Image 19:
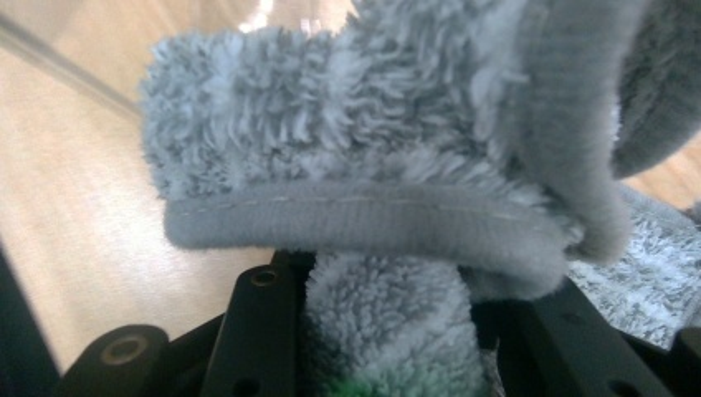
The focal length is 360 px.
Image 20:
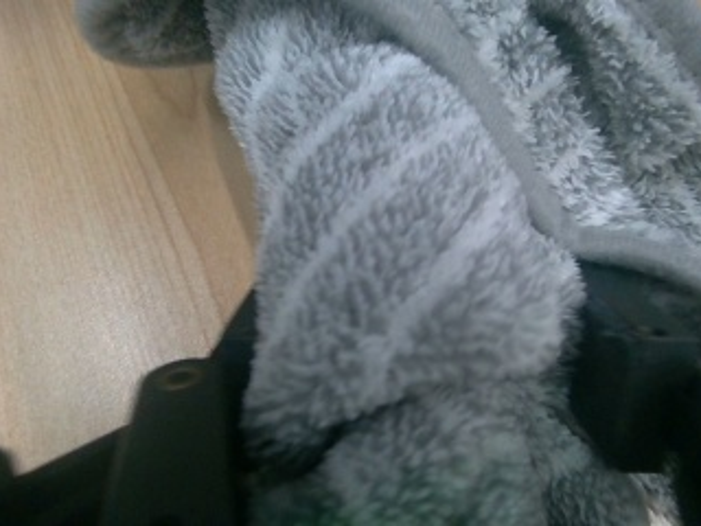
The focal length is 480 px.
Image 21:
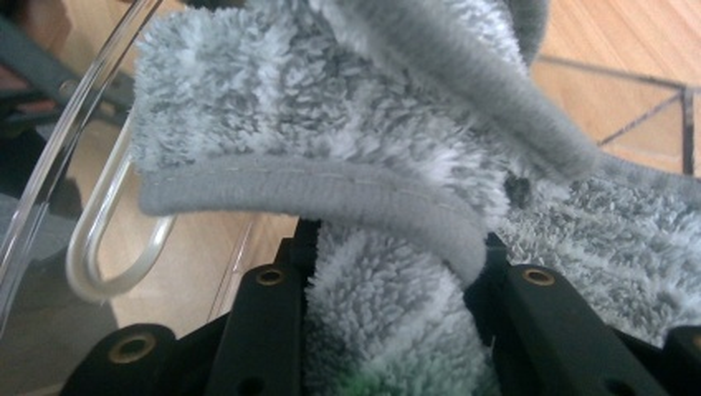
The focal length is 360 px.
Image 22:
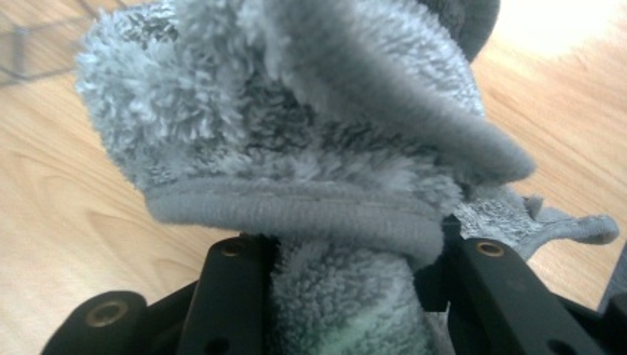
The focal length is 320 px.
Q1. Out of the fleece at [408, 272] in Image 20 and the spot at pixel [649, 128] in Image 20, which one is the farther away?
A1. The spot at pixel [649, 128] in Image 20

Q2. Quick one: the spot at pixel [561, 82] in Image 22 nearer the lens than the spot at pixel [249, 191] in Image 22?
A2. Nope

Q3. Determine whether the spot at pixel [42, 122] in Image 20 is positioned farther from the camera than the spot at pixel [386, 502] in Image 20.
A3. Yep

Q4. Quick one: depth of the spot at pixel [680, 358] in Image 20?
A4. 64 millimetres

